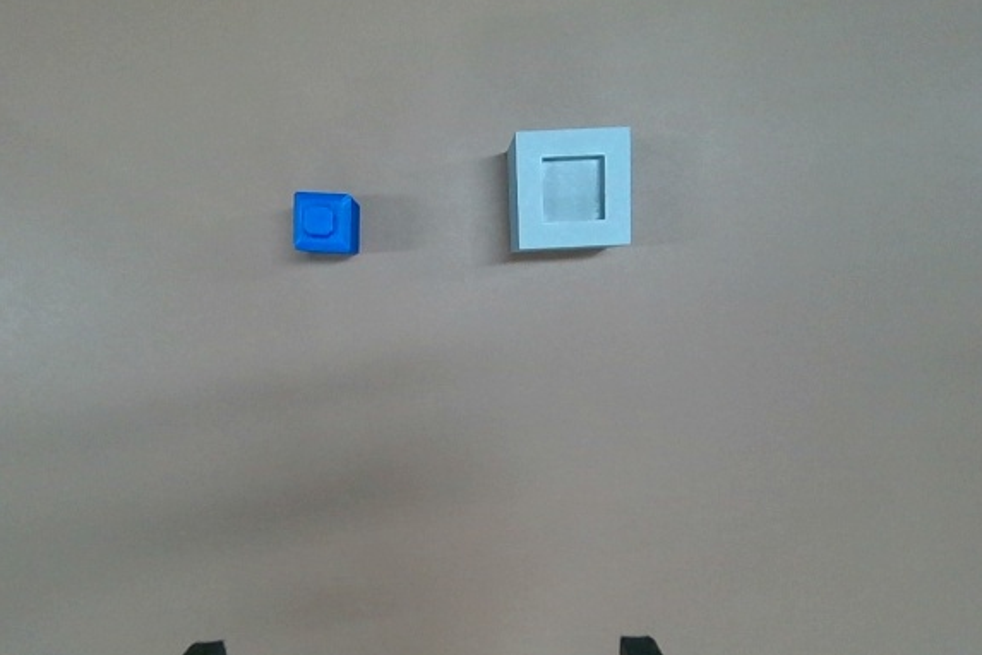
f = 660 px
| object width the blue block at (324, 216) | 5.2 cm. |
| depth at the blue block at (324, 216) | 51.8 cm. |
